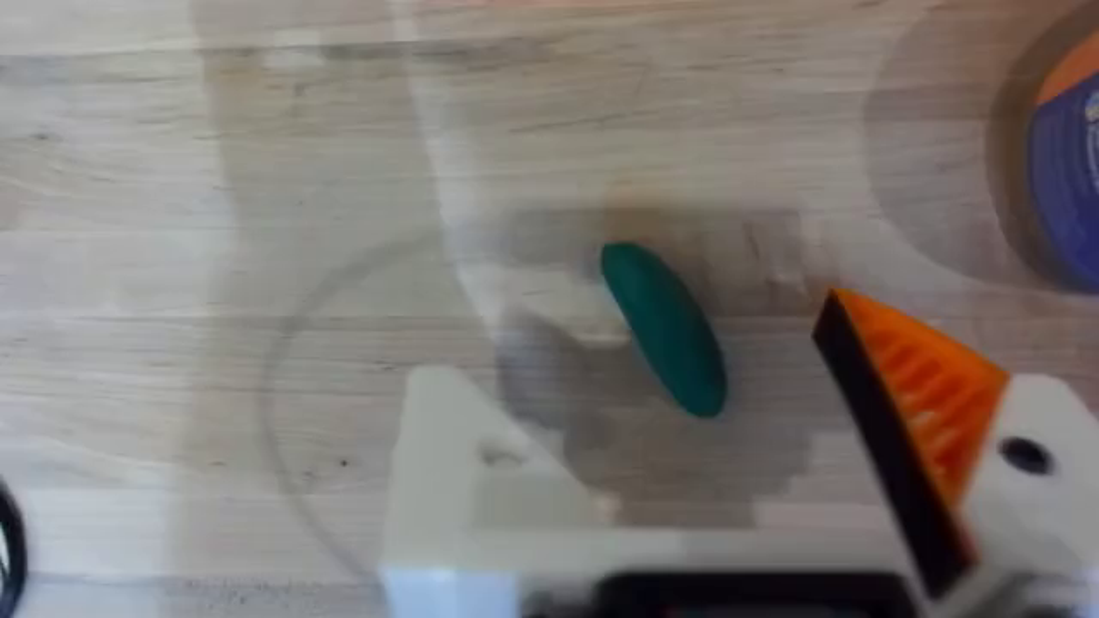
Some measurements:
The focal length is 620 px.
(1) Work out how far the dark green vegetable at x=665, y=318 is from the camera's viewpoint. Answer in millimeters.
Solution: Estimated at 285 mm.
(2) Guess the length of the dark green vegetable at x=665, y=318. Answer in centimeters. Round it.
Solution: I make the dark green vegetable at x=665, y=318 about 9 cm.
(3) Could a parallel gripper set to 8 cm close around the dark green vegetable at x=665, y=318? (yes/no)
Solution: Yes
